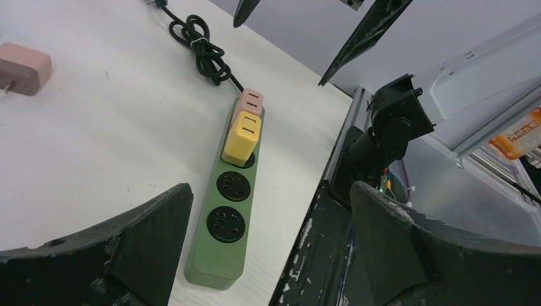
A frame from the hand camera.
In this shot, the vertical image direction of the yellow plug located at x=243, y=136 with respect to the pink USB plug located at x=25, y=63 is down.
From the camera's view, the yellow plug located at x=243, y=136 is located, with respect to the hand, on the left.
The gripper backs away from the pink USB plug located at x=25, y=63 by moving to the right.
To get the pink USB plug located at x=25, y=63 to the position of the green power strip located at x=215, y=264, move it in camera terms 199 mm to the right, 182 mm down and 44 mm back.
